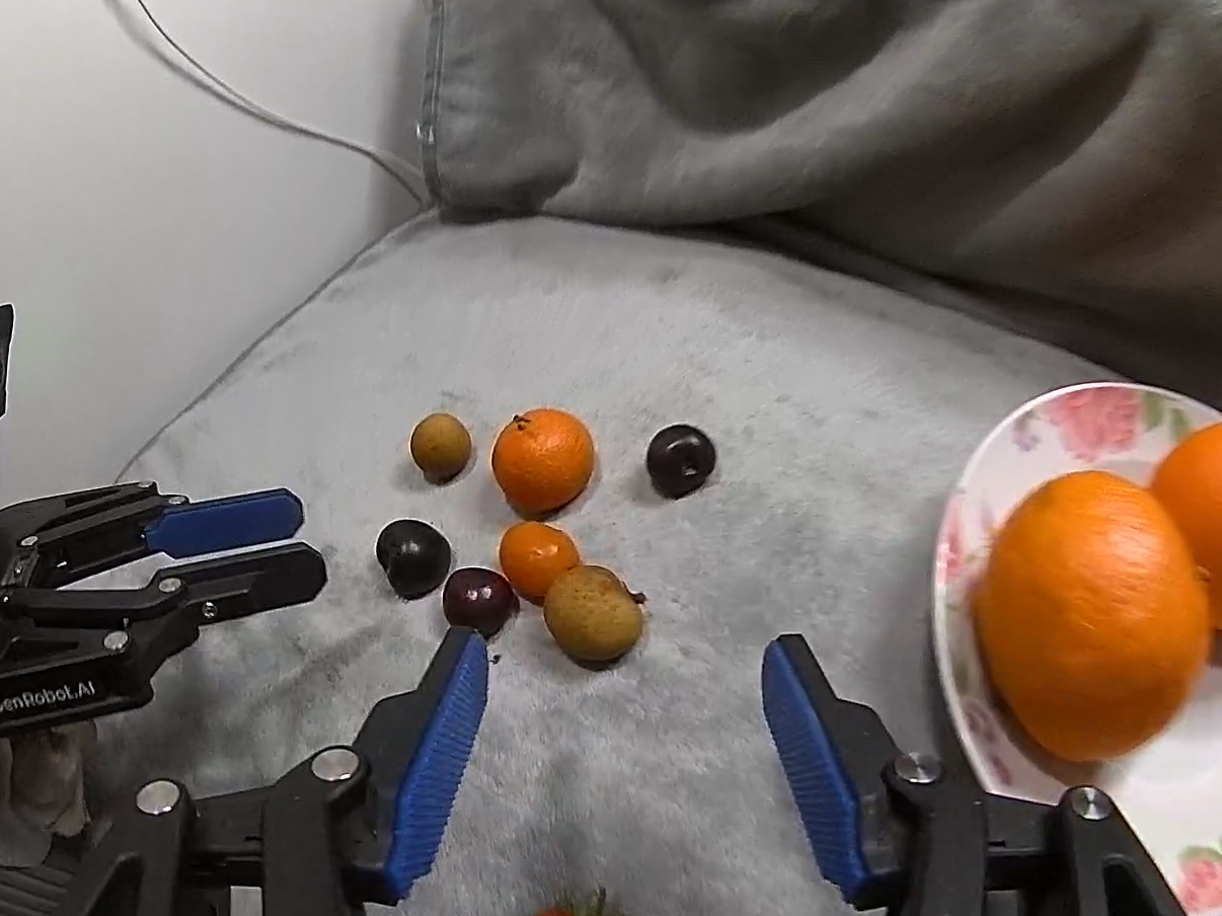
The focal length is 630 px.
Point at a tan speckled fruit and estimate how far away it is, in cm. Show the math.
Position in the image: (593, 617)
Endpoints: (557, 578), (628, 650)
Size in pixels = √((628 - 557)² + (650 - 578)²) = 101 px
Actual size ≈ 2.9 cm
Distance = focal length × actual size / size in pixels = 630 × 2.9 / 101 = 18.1 cm
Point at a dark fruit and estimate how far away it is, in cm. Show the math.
Position in the image: (412, 553)
Endpoints: (395, 521), (433, 589)
Size in pixels = √((433 - 395)² + (589 - 521)²) = 78 px
Actual size ≈ 2.7 cm
Distance = focal length × actual size / size in pixels = 630 × 2.7 / 78 = 21.8 cm
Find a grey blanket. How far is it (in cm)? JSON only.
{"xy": [987, 82], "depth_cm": 16.4}
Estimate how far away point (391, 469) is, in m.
0.257
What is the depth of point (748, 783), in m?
0.152
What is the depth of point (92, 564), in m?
0.160
